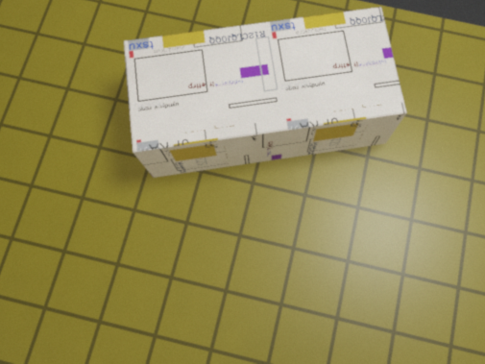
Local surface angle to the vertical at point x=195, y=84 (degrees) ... 90
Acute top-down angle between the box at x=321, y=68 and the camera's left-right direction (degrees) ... 8
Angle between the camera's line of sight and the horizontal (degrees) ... 77
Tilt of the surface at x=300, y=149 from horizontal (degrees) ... 90
